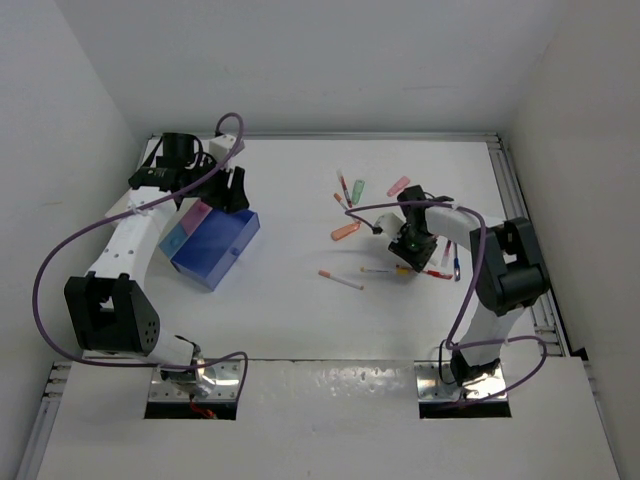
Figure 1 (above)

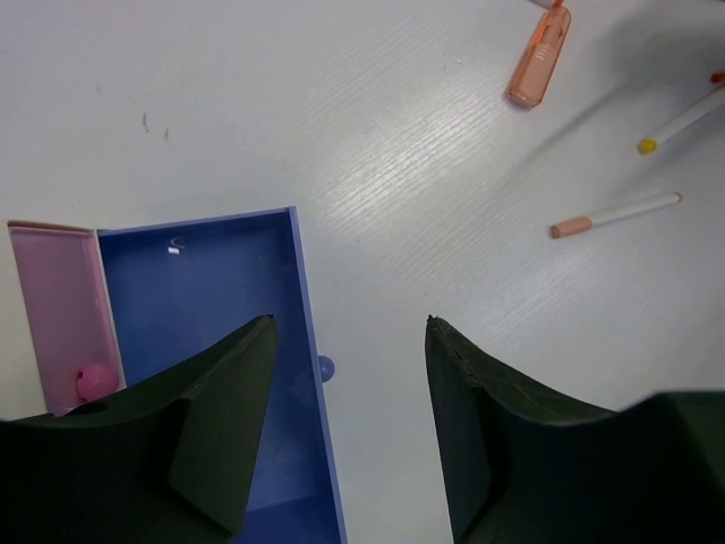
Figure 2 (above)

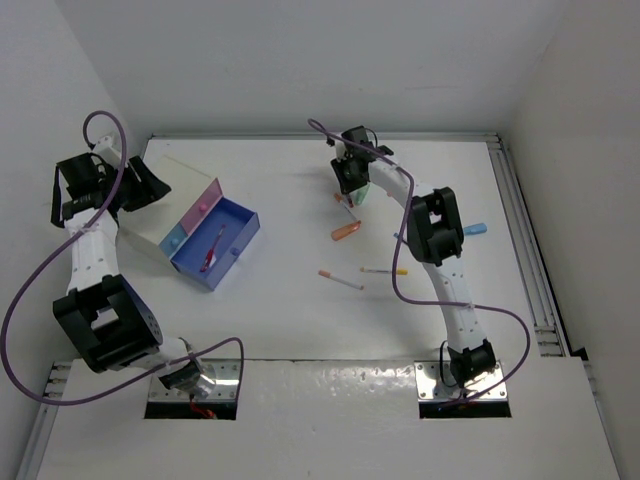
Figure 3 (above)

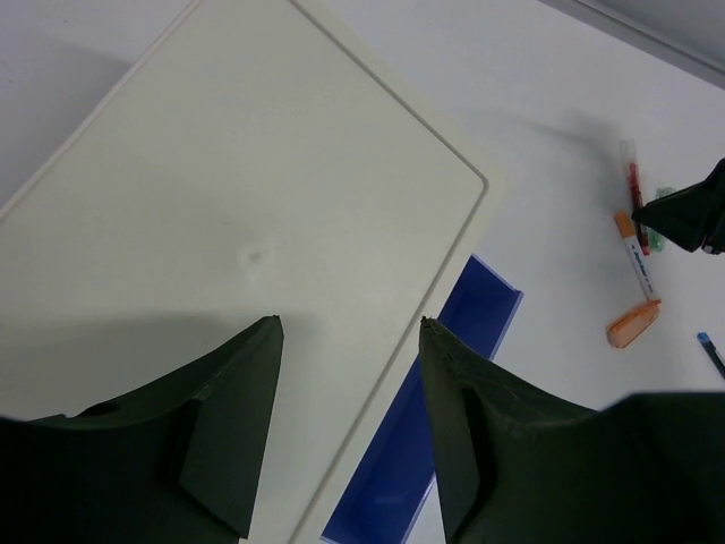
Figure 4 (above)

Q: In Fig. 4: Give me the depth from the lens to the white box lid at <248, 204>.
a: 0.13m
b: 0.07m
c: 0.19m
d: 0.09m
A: c: 0.19m
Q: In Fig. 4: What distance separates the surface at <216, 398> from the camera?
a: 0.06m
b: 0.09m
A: b: 0.09m
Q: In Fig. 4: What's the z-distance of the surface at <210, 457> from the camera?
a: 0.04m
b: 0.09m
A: b: 0.09m
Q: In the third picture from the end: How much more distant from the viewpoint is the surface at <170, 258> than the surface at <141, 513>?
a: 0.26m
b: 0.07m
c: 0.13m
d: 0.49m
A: a: 0.26m
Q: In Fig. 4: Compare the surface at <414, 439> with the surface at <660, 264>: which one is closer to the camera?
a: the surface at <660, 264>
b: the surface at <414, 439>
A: b: the surface at <414, 439>
